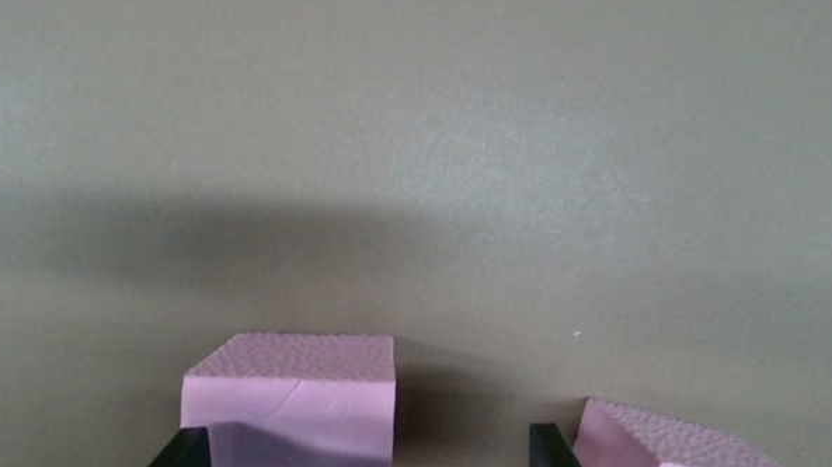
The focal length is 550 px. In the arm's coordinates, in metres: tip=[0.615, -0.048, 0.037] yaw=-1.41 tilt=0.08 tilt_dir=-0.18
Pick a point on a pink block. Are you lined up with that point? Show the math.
Pink block: pixel (296, 408)
Spot straight below the gripper: (371, 432)
Offset right in the picture ~ -0.020 m
Offset up in the picture ~ 0.012 m
Picture right, in the arm's axes = (cos(yaw), sin(yaw)) = (cos(-1.41), sin(-1.41)) = (0.160, -0.987)
Picture up, in the arm's axes = (-sin(yaw), cos(yaw)) = (0.987, 0.160)
Move = offset right * picture right + offset up * picture up = -0.020 * (0.160, -0.987) + 0.012 * (0.987, 0.160) = (0.009, 0.022) m
Goal = tip + move = (0.615, -0.048) + (0.009, 0.022) = (0.624, -0.026) m
Distance to move = sqrt(0.009**2 + 0.022**2) = 0.024 m
Lined up (within 0.02 m)? 0.024 >= 0.02, so no
